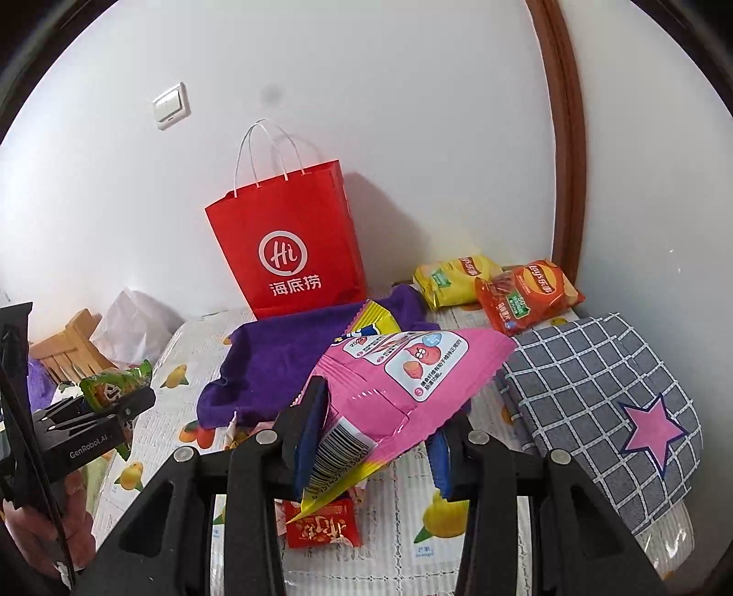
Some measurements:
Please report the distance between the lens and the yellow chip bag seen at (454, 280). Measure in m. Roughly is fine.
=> I'd say 0.49 metres.
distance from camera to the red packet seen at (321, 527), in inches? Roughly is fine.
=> About 9 inches from the camera.
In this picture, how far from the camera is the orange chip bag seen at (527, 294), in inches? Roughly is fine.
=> It's about 16 inches away.
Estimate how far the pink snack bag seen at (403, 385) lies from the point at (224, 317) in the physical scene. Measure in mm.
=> 654 millimetres or so.
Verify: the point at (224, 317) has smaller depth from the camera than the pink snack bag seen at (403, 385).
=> No
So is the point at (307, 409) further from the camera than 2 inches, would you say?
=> Yes
